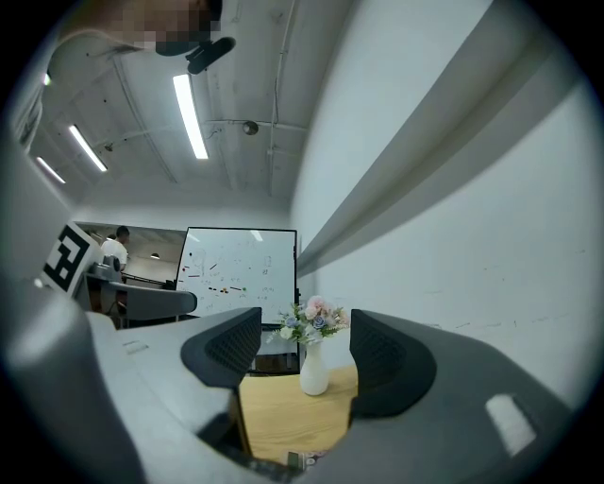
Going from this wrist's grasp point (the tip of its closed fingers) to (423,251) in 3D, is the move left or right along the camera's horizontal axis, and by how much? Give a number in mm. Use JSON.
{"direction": "right", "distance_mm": 362}

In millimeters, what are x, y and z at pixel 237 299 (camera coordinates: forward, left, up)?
(1097, 582, -517)

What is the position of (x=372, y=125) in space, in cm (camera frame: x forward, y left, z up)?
(37.6, -22.6, 38.2)

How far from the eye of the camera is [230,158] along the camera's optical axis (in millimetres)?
2038

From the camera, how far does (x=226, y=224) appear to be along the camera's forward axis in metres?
2.547

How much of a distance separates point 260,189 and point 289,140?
4.793 ft

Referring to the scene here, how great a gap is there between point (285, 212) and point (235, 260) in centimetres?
186.4

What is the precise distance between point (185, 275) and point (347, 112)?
173.8 centimetres

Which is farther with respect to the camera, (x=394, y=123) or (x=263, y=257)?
(x=263, y=257)

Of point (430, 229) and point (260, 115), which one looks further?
point (260, 115)

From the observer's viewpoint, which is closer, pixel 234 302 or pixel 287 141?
pixel 234 302

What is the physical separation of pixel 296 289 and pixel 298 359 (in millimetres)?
598

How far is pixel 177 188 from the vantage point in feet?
8.333

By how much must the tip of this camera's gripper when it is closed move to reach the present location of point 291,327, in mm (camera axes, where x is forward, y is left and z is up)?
(284, 36, -217)

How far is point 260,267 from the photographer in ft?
4.017

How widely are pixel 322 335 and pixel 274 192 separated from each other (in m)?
2.813

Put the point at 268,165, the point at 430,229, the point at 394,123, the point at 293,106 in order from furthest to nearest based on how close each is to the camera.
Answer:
the point at 268,165 > the point at 293,106 > the point at 430,229 > the point at 394,123

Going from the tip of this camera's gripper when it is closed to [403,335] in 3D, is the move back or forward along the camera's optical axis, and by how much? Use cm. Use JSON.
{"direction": "back", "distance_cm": 5.2}

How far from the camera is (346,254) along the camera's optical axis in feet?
2.695

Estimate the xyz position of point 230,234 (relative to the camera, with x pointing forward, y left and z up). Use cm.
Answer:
(129.5, 72.8, 3.9)

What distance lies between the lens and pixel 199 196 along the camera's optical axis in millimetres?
2605

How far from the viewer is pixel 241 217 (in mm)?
2656

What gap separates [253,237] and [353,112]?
1222 millimetres

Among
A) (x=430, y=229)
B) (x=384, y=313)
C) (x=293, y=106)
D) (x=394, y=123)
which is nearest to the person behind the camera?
(x=394, y=123)

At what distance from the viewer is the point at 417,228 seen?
380 mm

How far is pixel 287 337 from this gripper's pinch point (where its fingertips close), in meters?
0.364

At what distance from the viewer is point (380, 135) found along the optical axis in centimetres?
34.2
